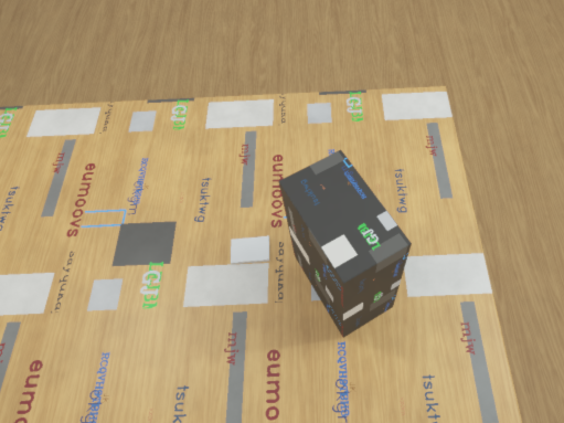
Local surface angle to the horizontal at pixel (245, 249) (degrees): 0
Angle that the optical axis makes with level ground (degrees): 61
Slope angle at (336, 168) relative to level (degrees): 0
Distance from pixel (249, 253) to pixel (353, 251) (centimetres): 27.1
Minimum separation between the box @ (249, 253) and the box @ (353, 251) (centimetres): 3.7
